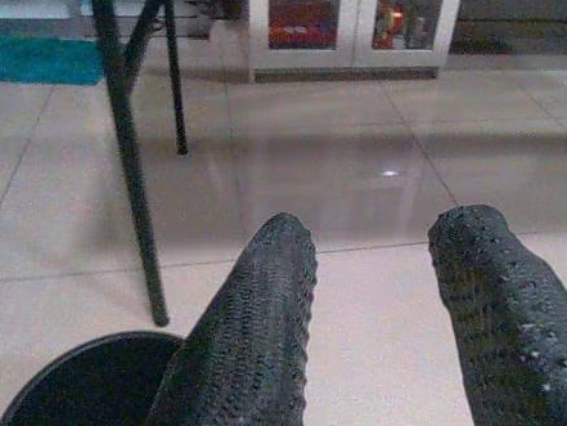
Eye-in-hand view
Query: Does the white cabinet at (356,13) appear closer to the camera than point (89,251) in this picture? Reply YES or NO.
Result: NO
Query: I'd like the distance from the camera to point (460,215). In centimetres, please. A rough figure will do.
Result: Approximately 9 cm
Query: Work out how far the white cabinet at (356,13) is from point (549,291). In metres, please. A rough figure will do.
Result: Approximately 1.74 m
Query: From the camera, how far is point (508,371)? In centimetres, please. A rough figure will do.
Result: Approximately 6 cm
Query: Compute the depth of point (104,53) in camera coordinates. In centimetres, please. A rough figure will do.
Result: Approximately 73 cm
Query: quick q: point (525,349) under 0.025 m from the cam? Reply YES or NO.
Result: NO
